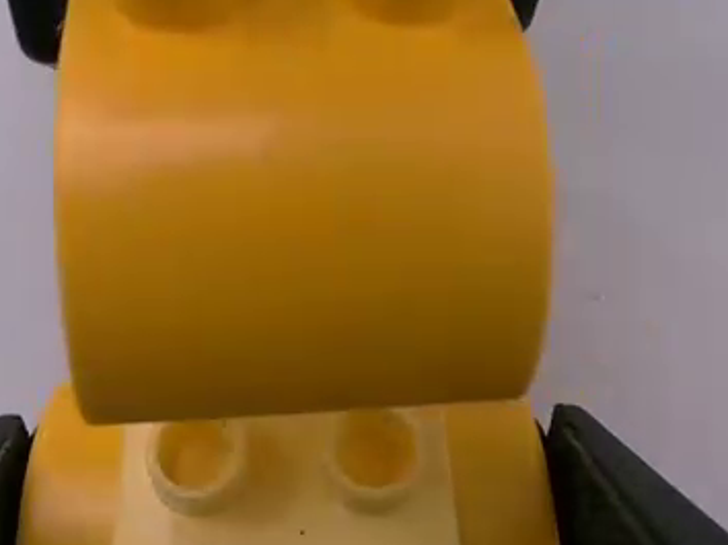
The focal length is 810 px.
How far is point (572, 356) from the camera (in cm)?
12.1
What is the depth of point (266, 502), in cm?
7.0
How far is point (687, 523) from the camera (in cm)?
6.6
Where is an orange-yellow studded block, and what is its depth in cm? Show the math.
Position in the image: (305, 202)
Endpoints: (58, 109), (541, 109)
Size in pixels = 541 - 58 = 483 px
Physical size ≈ 3.3 cm
Depth = focal length × physical size / size in pixels = 810 × 3.3 / 483 = 5.5 cm
